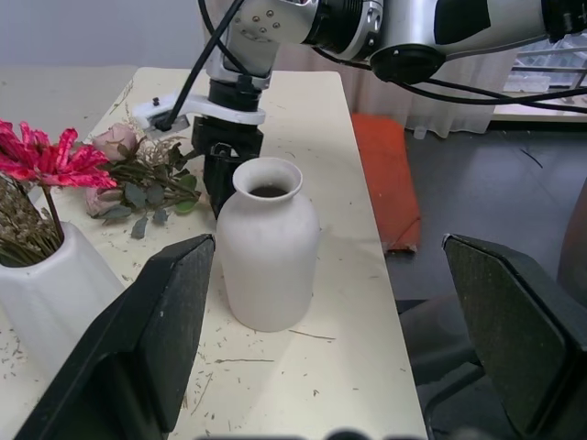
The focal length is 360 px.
Tell me if the squat round vase located at (266,244) is nearer to the camera than 0.13 m. (Y/N) N.
In this picture, how far from the camera is point (240,302)? [metres] Answer in a sentence. Relative to the camera, point (240,302) sits at a depth of 0.280 m.
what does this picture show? a robot gripper's view of a white vase and some flowers on a scuffed table, with another robot arm reaching in.
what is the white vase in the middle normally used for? holding flowers
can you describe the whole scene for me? a worn, cream-colored tabletop holds a white vase in the middle, with some pink and green flowers lying behind it and another white container of flowers on the left. a robot arm reaches in from the top with its gripper near the flowers, and two dark gripper fingers frame the view at the bottom. there's a grey floor and a curtain in the background.
Find the real distance, not the image one, between point (240,302) and the squat round vase located at (266,244). [metres] Answer in a sentence. The Euclidean distance from point (240,302) to the squat round vase located at (266,244) measures 0.070 m.
